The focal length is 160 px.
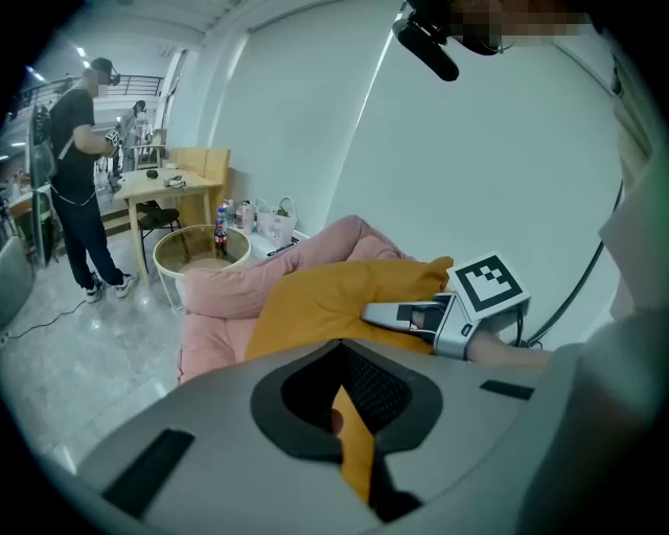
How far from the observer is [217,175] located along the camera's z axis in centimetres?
98.9

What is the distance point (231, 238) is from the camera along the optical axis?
1045 mm

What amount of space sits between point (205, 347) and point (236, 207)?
1096mm

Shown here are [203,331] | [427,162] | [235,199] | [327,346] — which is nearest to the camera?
[327,346]

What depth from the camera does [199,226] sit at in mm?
988

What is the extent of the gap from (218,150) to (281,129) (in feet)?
1.833

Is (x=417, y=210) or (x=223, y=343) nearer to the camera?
(x=223, y=343)

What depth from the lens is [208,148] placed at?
0.968 meters

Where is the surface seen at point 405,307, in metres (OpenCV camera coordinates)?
(0.077, 0.047, 0.165)

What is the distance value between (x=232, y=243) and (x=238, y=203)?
350mm

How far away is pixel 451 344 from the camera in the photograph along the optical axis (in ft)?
0.353

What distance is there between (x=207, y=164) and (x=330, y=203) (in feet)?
3.977

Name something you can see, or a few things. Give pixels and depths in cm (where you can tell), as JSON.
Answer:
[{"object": "round basket table", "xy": [199, 251], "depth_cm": 109.7}, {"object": "wooden desk", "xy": [168, 188]}, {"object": "person", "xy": [74, 157]}, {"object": "orange pillow", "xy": [336, 293]}]

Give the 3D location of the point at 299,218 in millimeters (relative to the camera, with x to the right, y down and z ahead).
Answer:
(-262, -339, 1096)

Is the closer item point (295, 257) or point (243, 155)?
point (295, 257)

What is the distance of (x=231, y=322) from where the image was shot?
0.486m

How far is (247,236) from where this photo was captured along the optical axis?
3.598ft

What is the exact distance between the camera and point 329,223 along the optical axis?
3.079 feet
